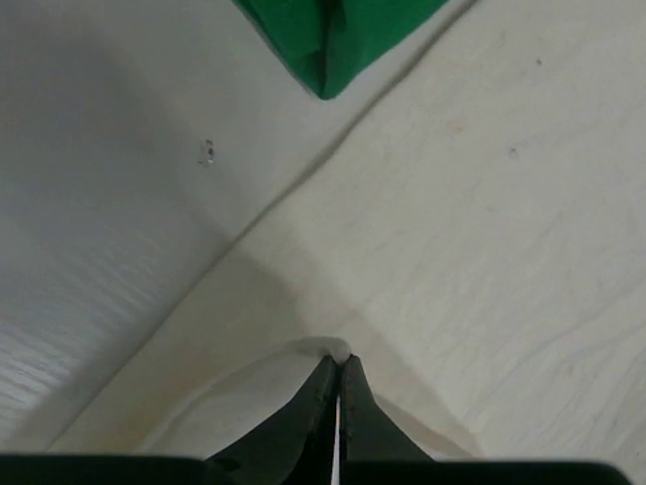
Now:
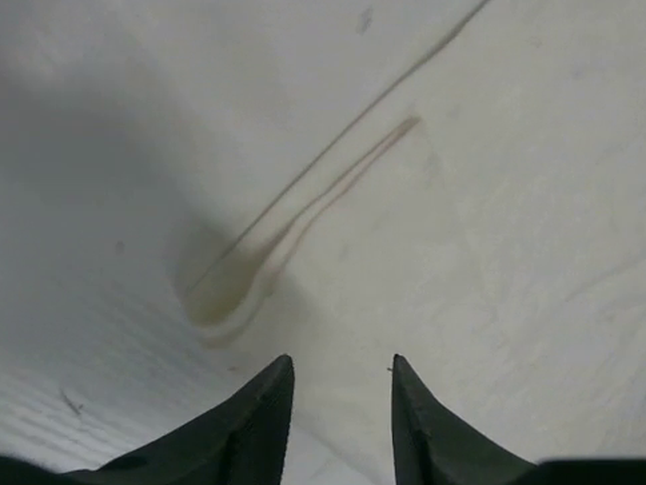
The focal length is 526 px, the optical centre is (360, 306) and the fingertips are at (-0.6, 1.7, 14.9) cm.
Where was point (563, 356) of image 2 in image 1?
[513, 416]
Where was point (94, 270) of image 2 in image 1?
out of view
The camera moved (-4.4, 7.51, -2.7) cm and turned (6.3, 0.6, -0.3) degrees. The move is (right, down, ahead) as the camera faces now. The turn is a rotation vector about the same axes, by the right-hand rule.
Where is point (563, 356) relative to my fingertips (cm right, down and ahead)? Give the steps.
Match in image 1: (513, 416)
Lens distortion: small
Without the rotation = (513, 416) rotated by (-6.3, -0.6, 0.3) degrees = (511, 478)
Shift in y = 478 − 356 = 122 px
Pixels from centre = 478 − 306 = 172 px
Depth = (focal length × move down − pixels from centre × move ahead) / shift = (526 × 7.51 − 172 × (-2.7)) / 122 = (3950.26 − (-464.4)) / 122 = 4414.66 / 122 = 36.2 cm
Right of the camera = (x − centre x) × depth / focal length = (563 − 360) × 36.2 / 526 = 14.0 cm
Down from the camera = (y − centre y) × depth / focal length = (356 − 306) × 36.2 / 526 = 3.4 cm
Offset = (right, down, depth) − fingertips = (14.0, 3.4, 36.2) − (-0.6, 1.7, 14.9) = (14.6, 1.7, 21.3) cm
Between the fingers? no
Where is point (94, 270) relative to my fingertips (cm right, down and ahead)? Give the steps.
Match in image 1: out of view, so can't triangulate
Estimated depth ≈ 16.5 cm
Right of the camera = (x − centre x) × depth / focal length = (94 − 360) × 16.5 / 526 = -8.3 cm
Down from the camera = (y − centre y) × depth / focal length = (270 − 306) × 16.5 / 526 = -1.1 cm
Offset = (right, down, depth) − fingertips = (-8.3, -1.1, 16.5) − (-0.6, 1.7, 14.9) = (-7.7, -2.8, 1.6) cm
Between the fingers? no
